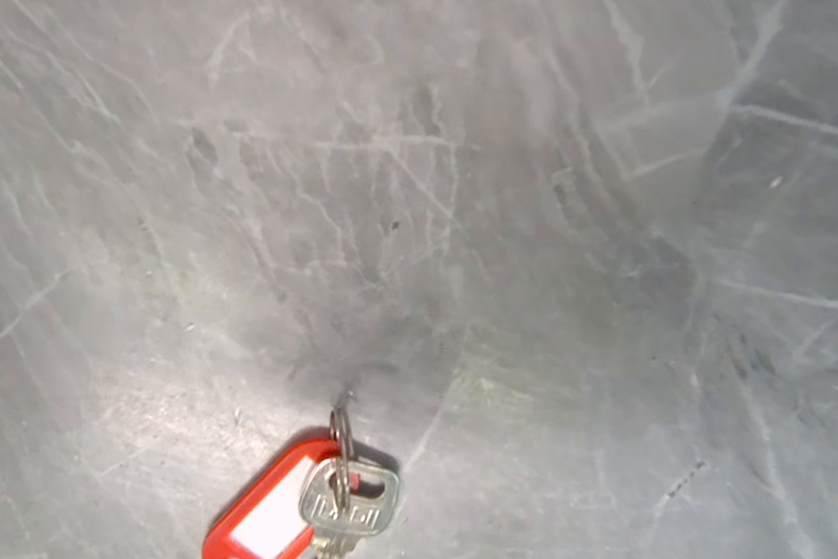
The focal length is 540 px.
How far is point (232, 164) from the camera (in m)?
0.124
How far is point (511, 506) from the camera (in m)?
0.149
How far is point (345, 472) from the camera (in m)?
0.143
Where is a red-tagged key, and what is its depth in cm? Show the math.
Location: (257, 539)
Edge pixels: (248, 488), (309, 544)
Span in the image = √((309 - 248)² + (544 - 488)²) = 83 px
Physical span ≈ 2.2 cm
Distance = focal length · physical span / span in the image = 540 · 2.2 / 83 = 14.3 cm
